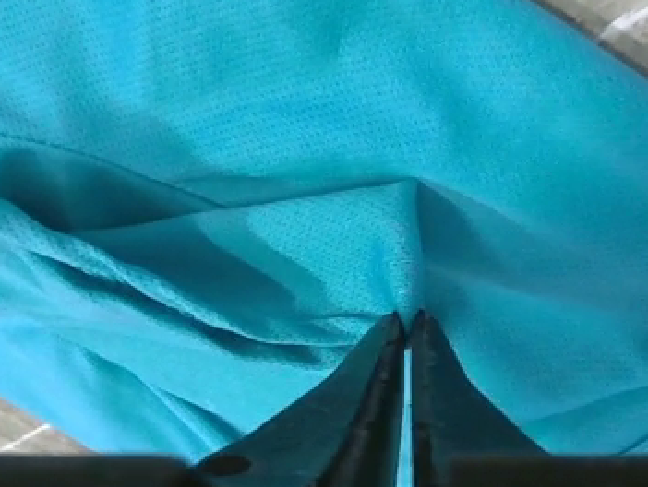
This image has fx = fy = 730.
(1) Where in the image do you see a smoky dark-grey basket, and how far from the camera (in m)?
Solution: No smoky dark-grey basket in view
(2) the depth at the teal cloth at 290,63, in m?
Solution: Approximately 0.154 metres
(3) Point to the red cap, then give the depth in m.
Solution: No red cap in this image
